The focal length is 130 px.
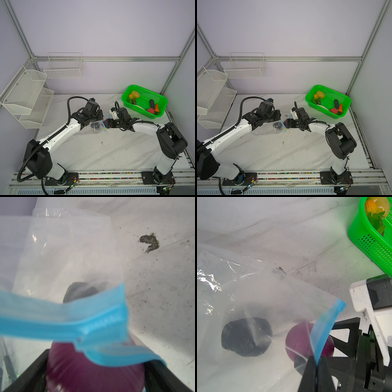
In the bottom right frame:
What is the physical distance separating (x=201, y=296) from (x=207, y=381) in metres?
0.125

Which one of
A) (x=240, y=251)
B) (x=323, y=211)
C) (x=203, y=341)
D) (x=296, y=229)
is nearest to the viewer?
(x=203, y=341)

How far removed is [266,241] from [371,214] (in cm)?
31.8

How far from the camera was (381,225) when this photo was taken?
346 millimetres

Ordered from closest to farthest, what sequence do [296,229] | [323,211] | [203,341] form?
1. [203,341]
2. [296,229]
3. [323,211]

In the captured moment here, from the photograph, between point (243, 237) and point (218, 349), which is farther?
point (243, 237)

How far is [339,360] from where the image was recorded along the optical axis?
14.3 centimetres

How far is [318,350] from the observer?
0.087 metres

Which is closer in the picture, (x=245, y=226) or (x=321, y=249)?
(x=245, y=226)

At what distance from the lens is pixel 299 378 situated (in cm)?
27.1

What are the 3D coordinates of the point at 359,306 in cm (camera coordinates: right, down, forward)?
(7.0, 1.2, 13.4)

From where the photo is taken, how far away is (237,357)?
0.833 ft

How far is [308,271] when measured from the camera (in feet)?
1.057

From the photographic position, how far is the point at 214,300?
0.261 metres

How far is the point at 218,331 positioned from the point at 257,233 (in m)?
0.193

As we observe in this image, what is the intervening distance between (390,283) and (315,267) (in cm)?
22.4

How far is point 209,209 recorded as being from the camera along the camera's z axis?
0.282 m

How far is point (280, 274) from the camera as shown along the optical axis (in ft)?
0.987

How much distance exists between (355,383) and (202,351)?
23.5cm

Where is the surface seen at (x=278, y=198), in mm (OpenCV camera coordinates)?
(-37, -220, 330)

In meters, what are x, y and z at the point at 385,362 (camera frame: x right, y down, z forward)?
(0.102, 0.072, 0.138)

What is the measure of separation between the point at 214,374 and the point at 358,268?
0.393 m

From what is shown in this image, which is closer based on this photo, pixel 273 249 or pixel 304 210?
pixel 273 249
